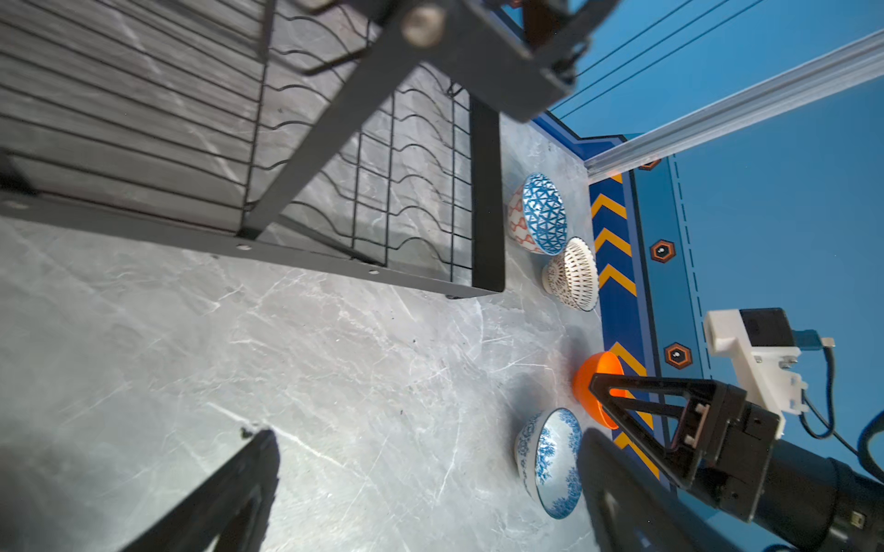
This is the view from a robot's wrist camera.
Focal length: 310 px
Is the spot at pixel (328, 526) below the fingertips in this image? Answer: Yes.
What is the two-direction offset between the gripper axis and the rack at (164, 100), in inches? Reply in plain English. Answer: Lining the jaws up with the rack requires a translation of 7.8 inches left and 3.6 inches up.
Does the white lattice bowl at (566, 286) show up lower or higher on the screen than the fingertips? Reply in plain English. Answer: In the image, the white lattice bowl at (566, 286) appears higher than the fingertips.
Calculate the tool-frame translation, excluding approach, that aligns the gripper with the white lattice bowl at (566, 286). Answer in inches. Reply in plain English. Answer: The in-plane displacement from the gripper axis to the white lattice bowl at (566, 286) amounts to 8.2 inches right and 5.5 inches down.
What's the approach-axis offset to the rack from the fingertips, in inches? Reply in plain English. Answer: Counting only the direction the gripper points, the rack is ahead of the jaw tips by 8.1 inches.
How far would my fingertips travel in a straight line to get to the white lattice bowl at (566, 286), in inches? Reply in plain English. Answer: The white lattice bowl at (566, 286) sits 16.7 inches from the gripper's fingertips.
